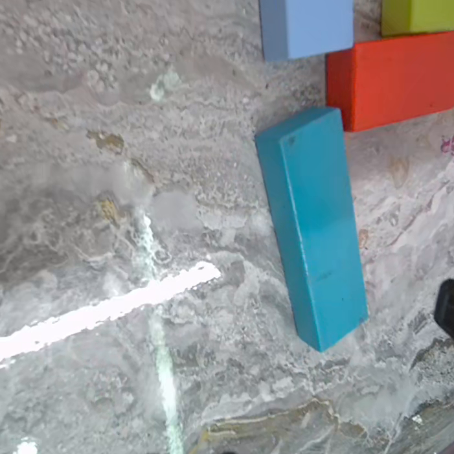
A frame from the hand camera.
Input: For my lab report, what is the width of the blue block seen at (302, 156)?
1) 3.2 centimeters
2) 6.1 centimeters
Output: 1
